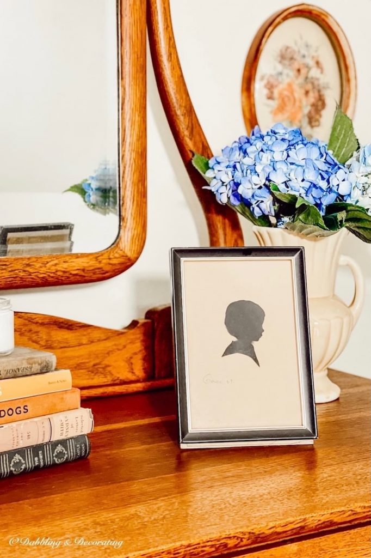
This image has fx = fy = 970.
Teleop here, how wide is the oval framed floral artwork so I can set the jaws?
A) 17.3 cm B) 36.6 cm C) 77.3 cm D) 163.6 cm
A
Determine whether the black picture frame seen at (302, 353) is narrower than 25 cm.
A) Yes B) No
A
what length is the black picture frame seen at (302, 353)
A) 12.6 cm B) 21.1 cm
B
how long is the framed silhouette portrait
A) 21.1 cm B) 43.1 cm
A
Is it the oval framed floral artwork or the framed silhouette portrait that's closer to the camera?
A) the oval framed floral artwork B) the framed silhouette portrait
B
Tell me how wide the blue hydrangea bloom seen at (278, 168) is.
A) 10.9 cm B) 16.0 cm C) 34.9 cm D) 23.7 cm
B
